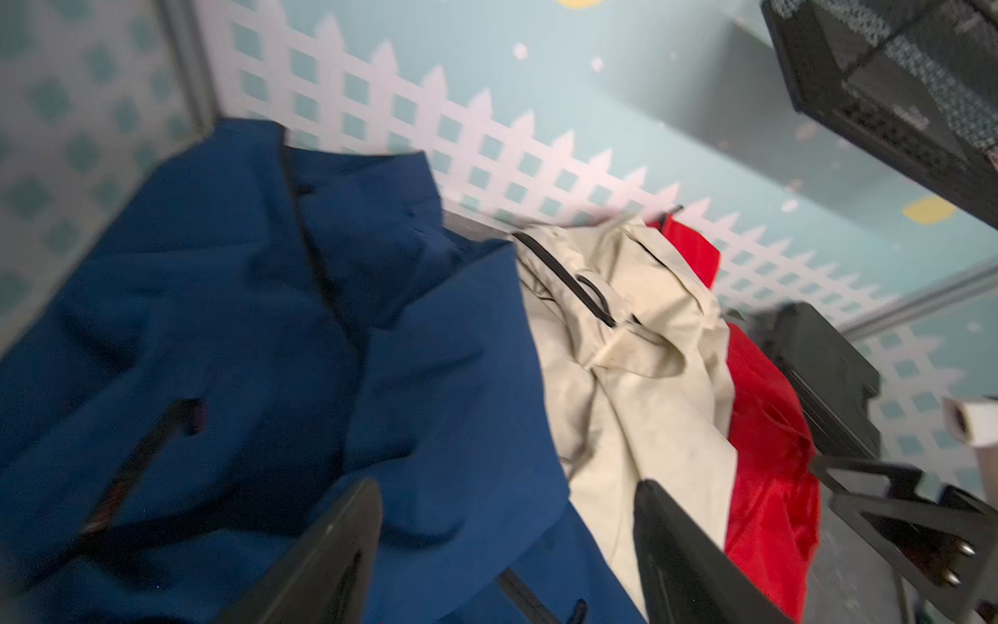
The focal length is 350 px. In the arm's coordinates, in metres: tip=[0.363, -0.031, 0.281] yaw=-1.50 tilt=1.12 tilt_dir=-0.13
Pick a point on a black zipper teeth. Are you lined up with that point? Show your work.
Black zipper teeth: at (524, 239)
Spot straight below the gripper: (418, 531)
Offset right in the image ≈ 0.101 m
Offset up in the image ≈ 0.289 m
Image right, in the arm's axes = (cos(yaw), sin(yaw)) = (cos(-1.50), sin(-1.50)) = (0.071, -0.997)
Image up, in the arm's axes = (-sin(yaw), cos(yaw)) = (0.997, 0.071)
Move = offset right × image right + offset up × image up = 0.101 × (0.071, -0.997) + 0.289 × (0.997, 0.071) = (0.295, -0.080) m
Goal = tip + move = (0.363, -0.031) + (0.295, -0.080) = (0.658, -0.111) m
Length of the move = √(0.295² + (-0.080)²) = 0.306 m
Lined up (within 0.02 m)? 0.306 ≥ 0.02, so no
